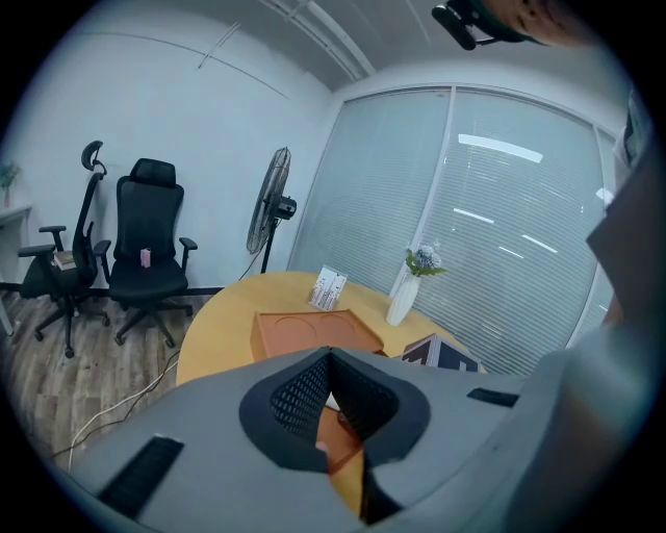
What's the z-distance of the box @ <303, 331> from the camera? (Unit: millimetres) Somewhere near 295 millimetres.
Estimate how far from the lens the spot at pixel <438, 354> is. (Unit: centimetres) It's about 11.1 centimetres away.
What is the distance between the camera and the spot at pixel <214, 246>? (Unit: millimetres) It's about 1297 millimetres away.
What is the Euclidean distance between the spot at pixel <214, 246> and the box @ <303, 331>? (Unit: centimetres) I'd say 150.7 centimetres.
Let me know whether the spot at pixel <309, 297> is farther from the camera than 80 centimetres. Nope.
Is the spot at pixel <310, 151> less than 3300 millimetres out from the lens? Yep.
